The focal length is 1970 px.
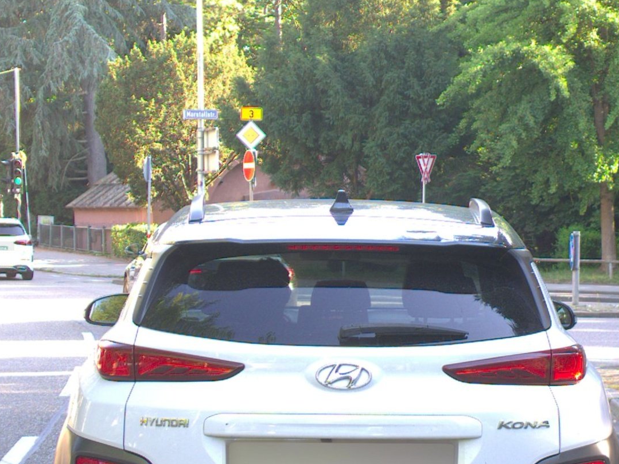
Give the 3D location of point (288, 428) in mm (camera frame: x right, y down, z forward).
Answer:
(-57, 544, 5467)

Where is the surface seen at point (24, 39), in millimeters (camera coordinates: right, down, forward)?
(-11066, -7432, 76888)

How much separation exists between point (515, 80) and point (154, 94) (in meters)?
14.6

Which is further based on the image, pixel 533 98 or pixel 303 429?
pixel 533 98

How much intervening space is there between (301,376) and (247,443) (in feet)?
0.97

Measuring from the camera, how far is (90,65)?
240ft

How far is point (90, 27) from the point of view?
7361cm

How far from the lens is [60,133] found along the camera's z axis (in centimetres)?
7540

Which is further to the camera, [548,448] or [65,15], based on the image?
[65,15]

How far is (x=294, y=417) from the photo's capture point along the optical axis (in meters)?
5.46

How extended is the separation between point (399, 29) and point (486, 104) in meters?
5.08

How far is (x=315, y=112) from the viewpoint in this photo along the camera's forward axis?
52.4 m

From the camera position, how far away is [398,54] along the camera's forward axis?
166 feet

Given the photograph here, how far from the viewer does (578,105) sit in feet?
161

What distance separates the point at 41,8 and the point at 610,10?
119ft

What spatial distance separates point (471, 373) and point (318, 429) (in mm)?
467

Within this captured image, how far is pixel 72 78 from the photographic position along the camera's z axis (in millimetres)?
74309

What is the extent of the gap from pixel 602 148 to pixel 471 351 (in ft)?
144

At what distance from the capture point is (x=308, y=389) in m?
5.50

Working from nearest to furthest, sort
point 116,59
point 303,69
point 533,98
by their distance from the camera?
point 533,98 → point 303,69 → point 116,59

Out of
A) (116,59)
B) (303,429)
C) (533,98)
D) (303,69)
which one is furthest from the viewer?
(116,59)

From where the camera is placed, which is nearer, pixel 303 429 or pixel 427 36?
pixel 303 429

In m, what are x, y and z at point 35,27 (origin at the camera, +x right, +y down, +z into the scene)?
(-10.70, -7.93, 77.29)
